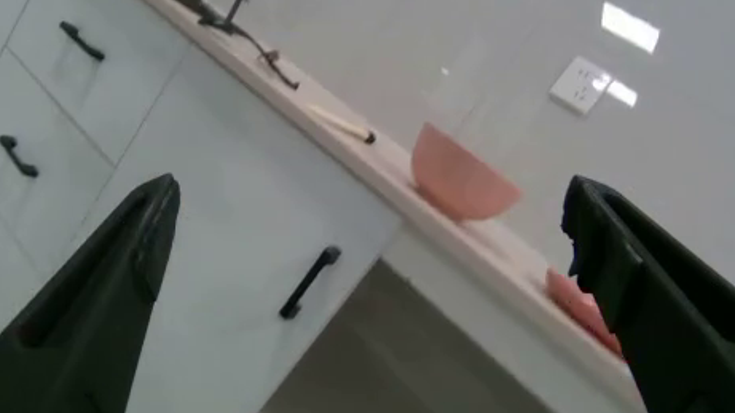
Input: For this image, determine the depth of the bowl located at <464, 179>.
Output: ~0.568 meters
Input: From where this photo was taken, how far away is the point at <491, 321>?
Output: ~0.500 meters
Input: Identify whichever of the point at <59, 16> and the point at <279, 86> lies farther from the camera.
Output: The point at <59, 16>
Input: So how far is the point at <59, 16> from the point at <522, 86>?
Output: ~0.872 meters
